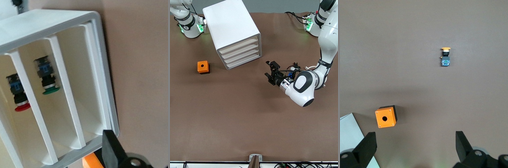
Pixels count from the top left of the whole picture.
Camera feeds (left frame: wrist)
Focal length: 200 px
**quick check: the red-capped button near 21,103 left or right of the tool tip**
Left for the red-capped button near 21,103.

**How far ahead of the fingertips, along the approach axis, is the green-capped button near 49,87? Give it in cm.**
Looks like 25.3 centimeters.

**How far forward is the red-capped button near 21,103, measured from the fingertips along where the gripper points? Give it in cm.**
23.6 centimeters ahead.

